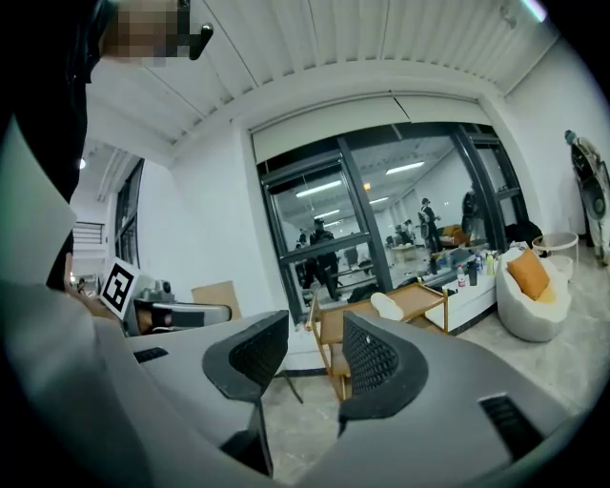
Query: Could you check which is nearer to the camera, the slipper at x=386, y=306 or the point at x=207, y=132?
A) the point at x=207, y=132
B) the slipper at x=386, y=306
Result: B
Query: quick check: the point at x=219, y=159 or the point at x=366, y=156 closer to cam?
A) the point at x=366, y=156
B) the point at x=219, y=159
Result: B
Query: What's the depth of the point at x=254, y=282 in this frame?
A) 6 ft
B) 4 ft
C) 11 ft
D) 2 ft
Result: B
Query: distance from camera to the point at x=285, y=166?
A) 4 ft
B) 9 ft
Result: A
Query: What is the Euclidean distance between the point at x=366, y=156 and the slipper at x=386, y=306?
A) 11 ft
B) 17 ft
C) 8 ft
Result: A
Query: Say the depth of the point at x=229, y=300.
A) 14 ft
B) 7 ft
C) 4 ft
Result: C
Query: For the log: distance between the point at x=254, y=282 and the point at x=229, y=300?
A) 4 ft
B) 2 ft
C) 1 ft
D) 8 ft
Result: C
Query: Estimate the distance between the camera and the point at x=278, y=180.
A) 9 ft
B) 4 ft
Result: B
